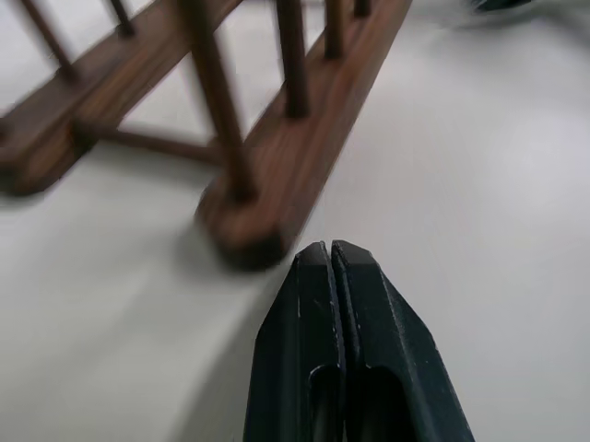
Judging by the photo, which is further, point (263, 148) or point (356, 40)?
point (356, 40)

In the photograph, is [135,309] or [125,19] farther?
[125,19]

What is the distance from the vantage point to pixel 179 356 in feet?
0.296

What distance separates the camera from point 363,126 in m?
0.138

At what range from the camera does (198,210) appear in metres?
0.102

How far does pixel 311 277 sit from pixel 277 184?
0.124 ft

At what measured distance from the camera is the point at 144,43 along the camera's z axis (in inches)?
6.81

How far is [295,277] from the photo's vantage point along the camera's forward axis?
0.078 m

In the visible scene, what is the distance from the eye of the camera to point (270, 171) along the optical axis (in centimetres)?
10.8

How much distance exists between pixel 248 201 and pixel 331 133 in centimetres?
3.9

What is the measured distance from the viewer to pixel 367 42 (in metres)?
0.149

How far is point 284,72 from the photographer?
0.367 feet

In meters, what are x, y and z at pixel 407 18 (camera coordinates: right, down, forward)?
(0.057, -0.103, 0.185)

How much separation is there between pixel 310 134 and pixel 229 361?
0.071 m

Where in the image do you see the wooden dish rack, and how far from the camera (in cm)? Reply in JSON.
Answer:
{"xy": [277, 176], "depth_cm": 10.7}

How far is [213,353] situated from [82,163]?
0.096 m

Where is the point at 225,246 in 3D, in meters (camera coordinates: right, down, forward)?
(-0.018, 0.006, 0.094)

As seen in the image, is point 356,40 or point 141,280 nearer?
point 141,280
